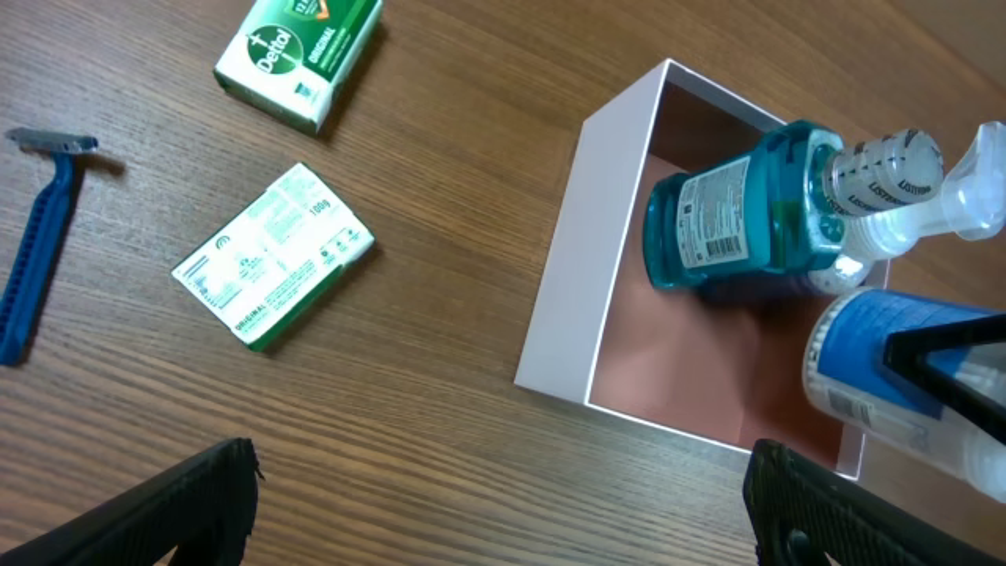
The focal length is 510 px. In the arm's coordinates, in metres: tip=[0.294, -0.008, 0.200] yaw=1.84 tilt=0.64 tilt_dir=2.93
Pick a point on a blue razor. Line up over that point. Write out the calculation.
Blue razor: pixel (65, 147)
Going straight down, the gripper lands at: (379, 377)
Error right in the image ≈ -0.150 m
Error up in the image ≈ 0.110 m
Image right, in the arm's axes = (cos(yaw), sin(yaw)) = (cos(1.84), sin(1.84)) = (-0.266, 0.964)
Image up, in the arm's axes = (-sin(yaw), cos(yaw)) = (-0.964, -0.266)
Move = error right × image right + error up × image up = -0.150 × (-0.266, 0.964) + 0.110 × (-0.964, -0.266) = (-0.066, -0.174) m
Target = tip + move = (0.294, -0.008) + (-0.066, -0.174) = (0.228, -0.182) m
Length of the move = √((-0.066)² + (-0.174)²) = 0.186 m
Lined up before the move (within 0.02 m)? 0.186 ≥ 0.02, so no
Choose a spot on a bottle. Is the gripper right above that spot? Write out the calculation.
Bottle: pixel (745, 217)
Going straight down, the gripper lands at: (379, 377)
Error right in the image ≈ 0.179 m
Error up in the image ≈ 0.089 m
Image right, in the arm's axes = (cos(yaw), sin(yaw)) = (cos(1.84), sin(1.84)) = (-0.266, 0.964)
Image up, in the arm's axes = (-sin(yaw), cos(yaw)) = (-0.964, -0.266)
Move = error right × image right + error up × image up = 0.179 × (-0.266, 0.964) + 0.089 × (-0.964, -0.266) = (-0.133, 0.149) m
Target = tip + move = (0.294, -0.008) + (-0.133, 0.149) = (0.161, 0.141) m
Length of the move = √((-0.133)² + 0.149²) = 0.200 m
Lined up (within 0.02 m)? 0.200 ≥ 0.02, so no
